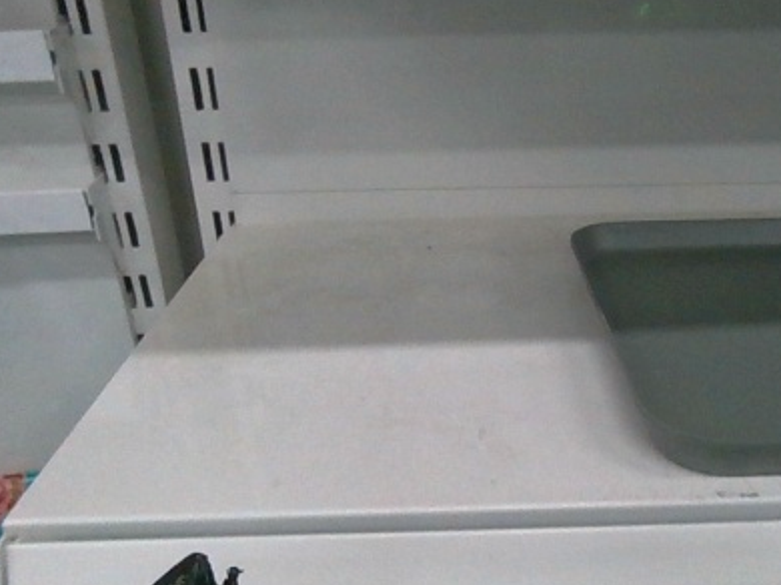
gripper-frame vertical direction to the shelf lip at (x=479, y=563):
down
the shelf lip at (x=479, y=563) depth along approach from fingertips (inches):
5.6
